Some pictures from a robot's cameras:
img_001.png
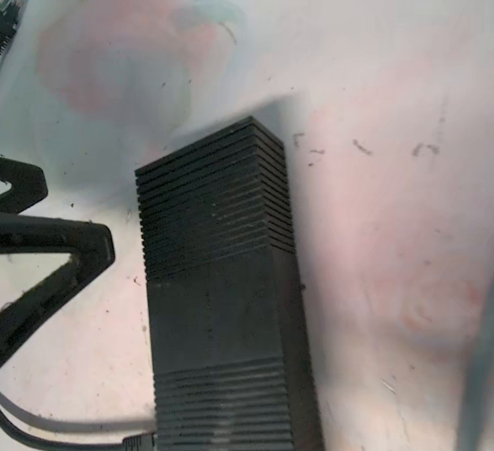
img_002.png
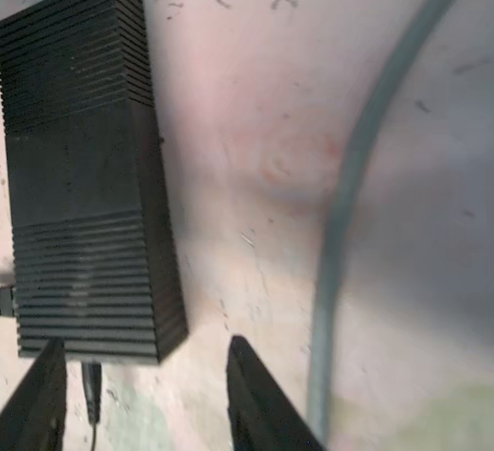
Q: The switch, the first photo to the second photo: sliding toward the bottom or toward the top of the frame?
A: Toward the top.
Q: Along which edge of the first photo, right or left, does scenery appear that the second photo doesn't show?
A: Left.
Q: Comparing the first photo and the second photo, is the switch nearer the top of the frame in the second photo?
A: Yes.
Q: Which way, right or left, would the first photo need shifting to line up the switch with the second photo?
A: Left.
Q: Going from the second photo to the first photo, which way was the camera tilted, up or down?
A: Up.
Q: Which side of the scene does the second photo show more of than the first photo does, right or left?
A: Right.
